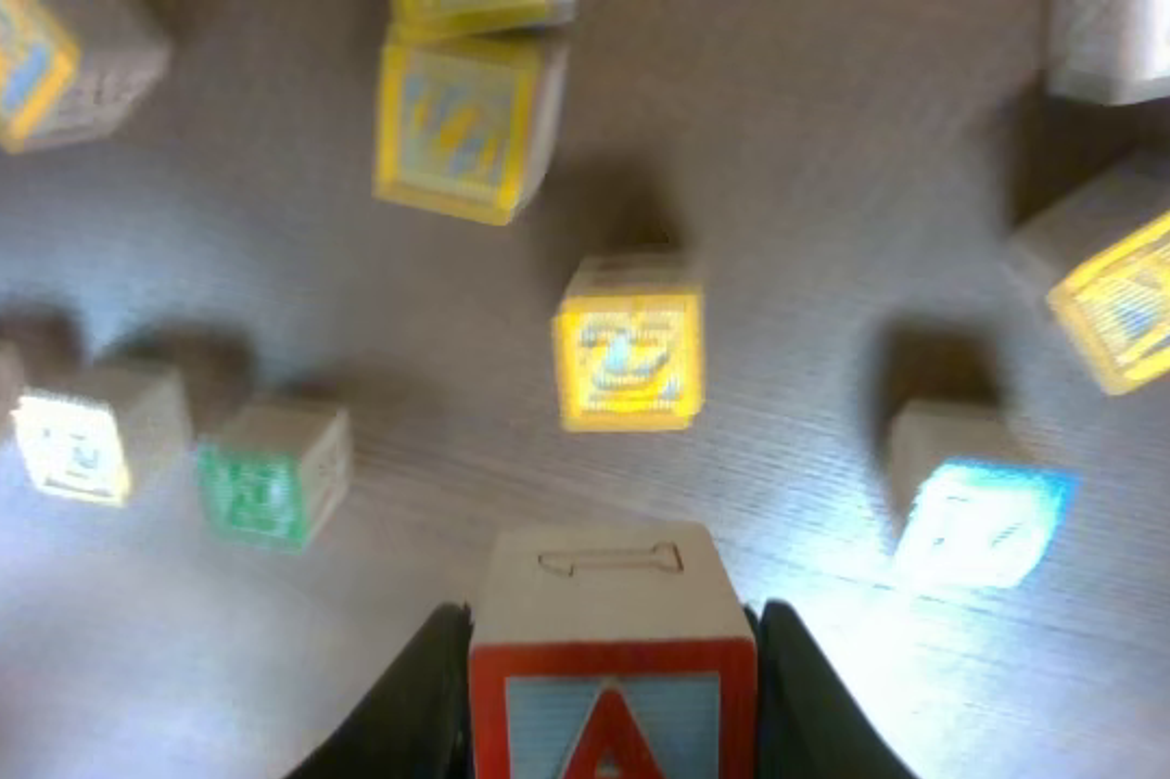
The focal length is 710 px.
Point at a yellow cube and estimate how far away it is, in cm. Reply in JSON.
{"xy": [630, 348], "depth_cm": 15.7}
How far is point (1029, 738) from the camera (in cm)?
23.4
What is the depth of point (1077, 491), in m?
0.188
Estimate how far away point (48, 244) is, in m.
0.206
